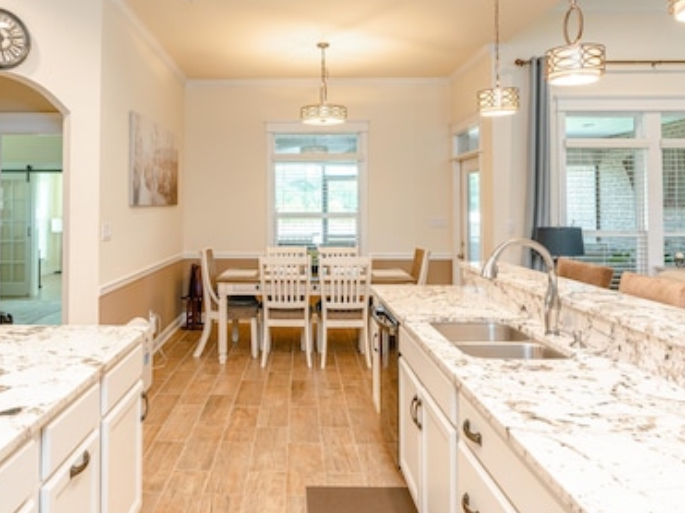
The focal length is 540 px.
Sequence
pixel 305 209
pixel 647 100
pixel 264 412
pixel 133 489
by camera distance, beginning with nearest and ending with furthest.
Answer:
pixel 133 489 → pixel 264 412 → pixel 647 100 → pixel 305 209

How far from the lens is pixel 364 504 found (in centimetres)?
262

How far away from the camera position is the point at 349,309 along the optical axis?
502 centimetres

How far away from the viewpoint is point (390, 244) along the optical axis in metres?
6.85

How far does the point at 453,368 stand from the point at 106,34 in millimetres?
3393

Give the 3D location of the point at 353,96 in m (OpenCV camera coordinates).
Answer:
(0.11, -1.98, 6.73)

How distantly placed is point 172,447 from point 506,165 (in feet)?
13.1

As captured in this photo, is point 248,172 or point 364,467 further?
point 248,172

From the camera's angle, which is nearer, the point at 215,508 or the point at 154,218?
the point at 215,508

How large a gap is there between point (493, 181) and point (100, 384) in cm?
453

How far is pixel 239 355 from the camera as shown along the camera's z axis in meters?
5.24

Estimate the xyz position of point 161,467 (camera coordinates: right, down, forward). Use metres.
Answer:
(-0.99, 1.15, 2.85)

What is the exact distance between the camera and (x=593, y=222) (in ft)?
18.9

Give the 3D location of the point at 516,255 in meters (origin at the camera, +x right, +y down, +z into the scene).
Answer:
(1.66, -0.01, 5.55)

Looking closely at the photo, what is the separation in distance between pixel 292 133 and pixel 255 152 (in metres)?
0.52

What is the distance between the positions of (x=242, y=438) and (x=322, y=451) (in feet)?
1.66

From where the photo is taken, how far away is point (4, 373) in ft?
4.93

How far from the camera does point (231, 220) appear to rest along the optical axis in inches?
265

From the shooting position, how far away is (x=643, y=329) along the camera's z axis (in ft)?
5.83

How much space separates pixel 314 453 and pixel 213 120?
471cm

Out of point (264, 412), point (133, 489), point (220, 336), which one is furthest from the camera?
point (220, 336)

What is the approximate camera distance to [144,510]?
96.7 inches

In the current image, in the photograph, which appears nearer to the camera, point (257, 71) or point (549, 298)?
point (549, 298)
